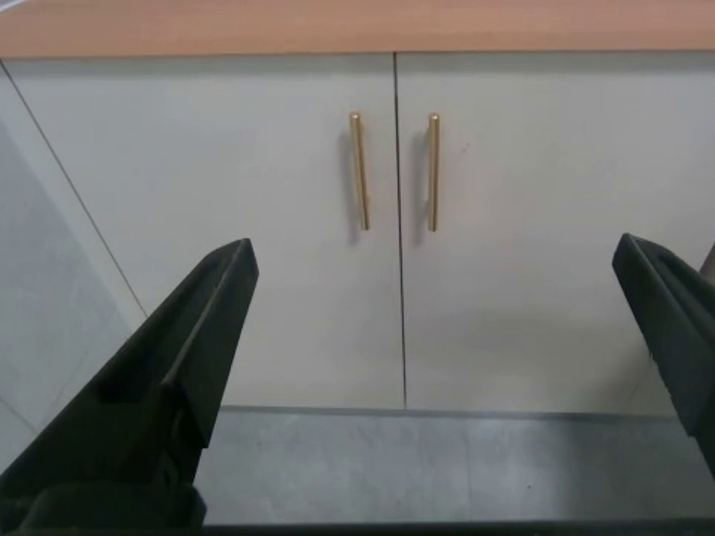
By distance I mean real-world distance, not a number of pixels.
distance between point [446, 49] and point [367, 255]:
275 millimeters
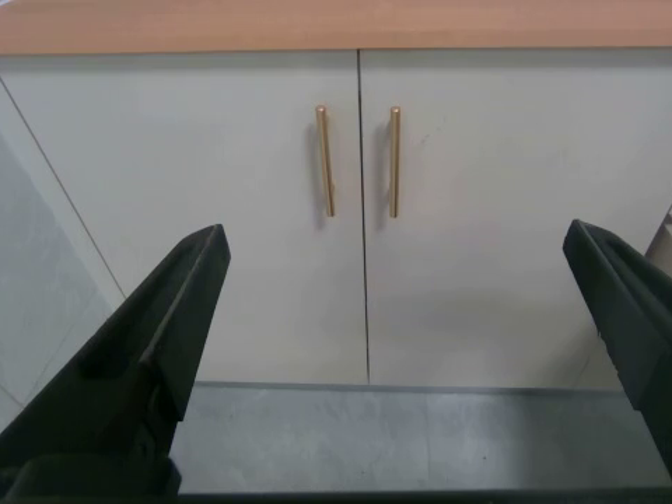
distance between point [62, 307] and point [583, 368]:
858 millimeters
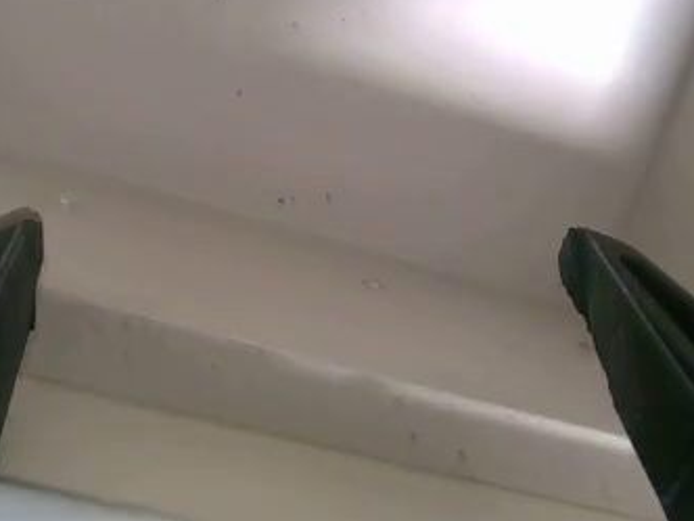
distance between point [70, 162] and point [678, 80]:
222 millimeters
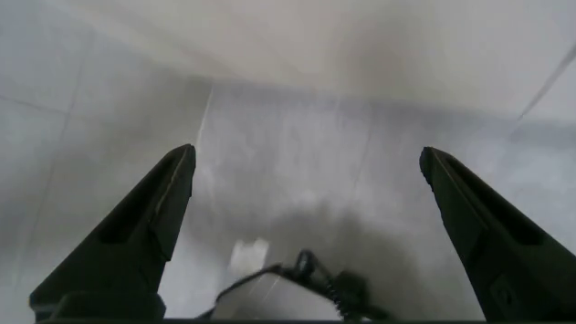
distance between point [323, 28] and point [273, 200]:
508 millimeters
